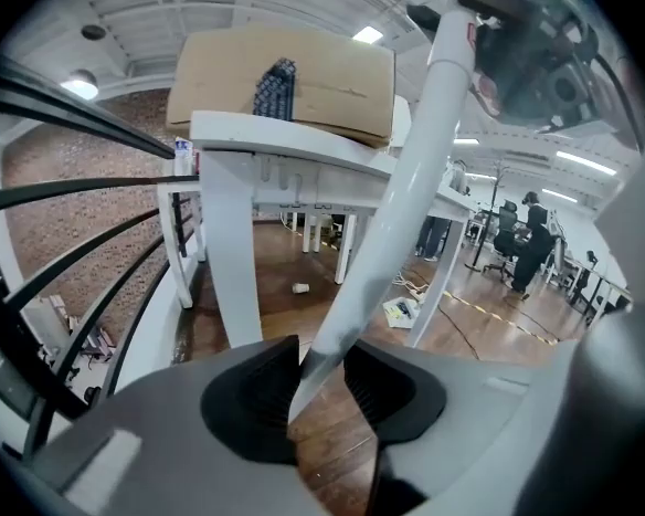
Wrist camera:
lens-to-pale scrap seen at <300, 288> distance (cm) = 115.6
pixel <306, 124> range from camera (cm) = 13.6
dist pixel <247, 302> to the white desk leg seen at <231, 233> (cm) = 9.4
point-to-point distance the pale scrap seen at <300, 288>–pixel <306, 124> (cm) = 108.7
